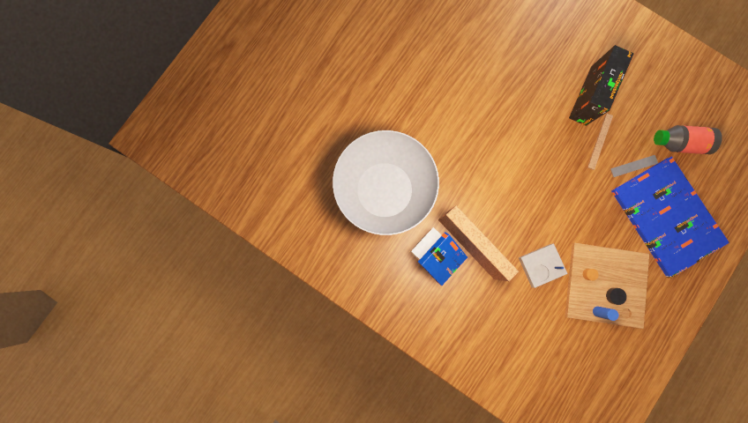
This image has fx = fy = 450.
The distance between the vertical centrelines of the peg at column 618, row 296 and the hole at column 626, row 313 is 40 mm.
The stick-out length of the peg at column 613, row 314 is 56 mm.
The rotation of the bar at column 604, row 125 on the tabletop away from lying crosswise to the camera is 68°.
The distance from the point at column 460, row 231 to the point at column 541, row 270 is 203 mm.
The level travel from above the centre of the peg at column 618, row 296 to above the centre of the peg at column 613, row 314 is 45 mm.
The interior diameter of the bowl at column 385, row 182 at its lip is 190 mm.
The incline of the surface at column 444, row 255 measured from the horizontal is 42°.
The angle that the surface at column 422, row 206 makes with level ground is 65°.
